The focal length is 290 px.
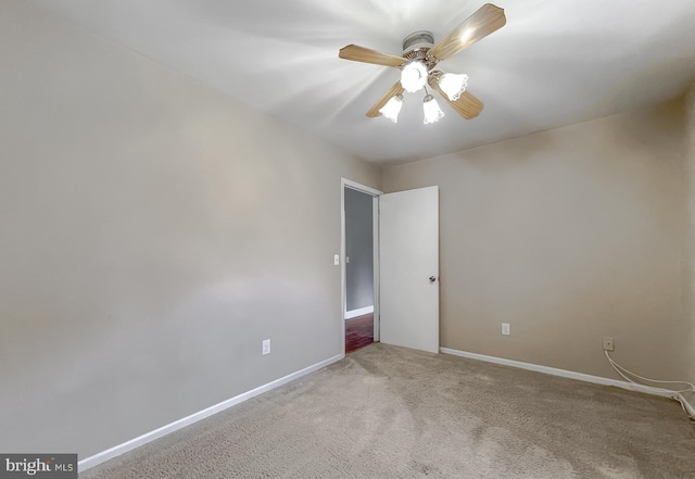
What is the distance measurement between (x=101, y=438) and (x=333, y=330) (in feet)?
6.53

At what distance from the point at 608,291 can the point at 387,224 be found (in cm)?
230

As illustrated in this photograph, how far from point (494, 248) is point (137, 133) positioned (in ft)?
10.8

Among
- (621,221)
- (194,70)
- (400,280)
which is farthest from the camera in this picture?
(400,280)

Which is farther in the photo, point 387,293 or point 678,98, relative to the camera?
point 387,293

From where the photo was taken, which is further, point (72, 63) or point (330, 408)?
point (330, 408)

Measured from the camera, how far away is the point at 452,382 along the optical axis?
2.61m

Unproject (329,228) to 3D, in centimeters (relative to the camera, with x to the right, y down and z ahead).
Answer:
(-20, -12, 316)

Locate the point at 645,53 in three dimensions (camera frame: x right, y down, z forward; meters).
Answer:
(1.81, -1.13, 1.76)

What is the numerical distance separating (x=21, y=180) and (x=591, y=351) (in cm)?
417

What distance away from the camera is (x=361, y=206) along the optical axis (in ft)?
19.3

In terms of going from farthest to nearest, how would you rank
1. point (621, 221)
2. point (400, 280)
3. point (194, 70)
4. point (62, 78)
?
1. point (400, 280)
2. point (621, 221)
3. point (194, 70)
4. point (62, 78)

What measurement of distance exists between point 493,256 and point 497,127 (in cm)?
132

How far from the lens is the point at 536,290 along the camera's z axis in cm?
288

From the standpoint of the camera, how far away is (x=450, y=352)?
339 cm

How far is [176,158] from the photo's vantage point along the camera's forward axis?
1955 millimetres

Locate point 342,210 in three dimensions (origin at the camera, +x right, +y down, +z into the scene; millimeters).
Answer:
(-56, -334, 3307)

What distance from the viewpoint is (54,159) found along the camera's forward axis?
150cm

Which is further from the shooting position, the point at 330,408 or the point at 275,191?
the point at 275,191

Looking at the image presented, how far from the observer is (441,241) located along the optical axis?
350 centimetres

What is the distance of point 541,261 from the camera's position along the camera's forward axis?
113 inches

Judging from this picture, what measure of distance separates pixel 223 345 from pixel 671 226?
11.9 feet

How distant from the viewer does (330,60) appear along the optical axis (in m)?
1.85
